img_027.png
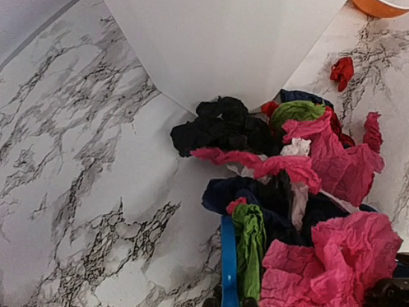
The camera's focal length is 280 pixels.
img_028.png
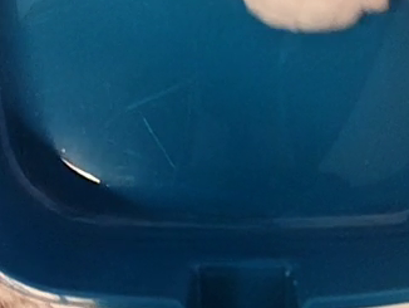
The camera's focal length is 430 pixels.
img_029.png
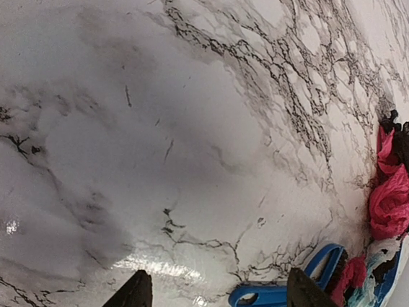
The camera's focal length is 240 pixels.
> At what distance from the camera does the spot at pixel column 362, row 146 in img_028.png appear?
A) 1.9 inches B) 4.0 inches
B)
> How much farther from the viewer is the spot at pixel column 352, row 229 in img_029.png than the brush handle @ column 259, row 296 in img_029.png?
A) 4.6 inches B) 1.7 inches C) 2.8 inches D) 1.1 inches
C)
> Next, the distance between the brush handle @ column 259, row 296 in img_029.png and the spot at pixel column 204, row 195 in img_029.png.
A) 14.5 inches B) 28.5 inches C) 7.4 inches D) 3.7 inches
D)
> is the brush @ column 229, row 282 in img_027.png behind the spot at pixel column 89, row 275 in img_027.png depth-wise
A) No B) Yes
A)
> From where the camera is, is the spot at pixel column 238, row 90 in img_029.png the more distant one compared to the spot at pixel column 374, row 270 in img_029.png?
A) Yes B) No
B)
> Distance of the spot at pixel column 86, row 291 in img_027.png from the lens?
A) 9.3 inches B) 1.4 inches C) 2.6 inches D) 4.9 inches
A)
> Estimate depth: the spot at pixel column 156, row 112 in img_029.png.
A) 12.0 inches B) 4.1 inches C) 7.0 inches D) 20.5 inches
B)
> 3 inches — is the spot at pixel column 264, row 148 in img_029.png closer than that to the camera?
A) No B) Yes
A)
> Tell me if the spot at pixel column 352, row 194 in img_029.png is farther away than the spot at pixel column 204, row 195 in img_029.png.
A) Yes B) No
A)
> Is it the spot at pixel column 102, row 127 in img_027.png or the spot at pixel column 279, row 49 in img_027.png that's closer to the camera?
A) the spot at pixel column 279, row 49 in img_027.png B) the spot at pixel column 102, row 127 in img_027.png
A)
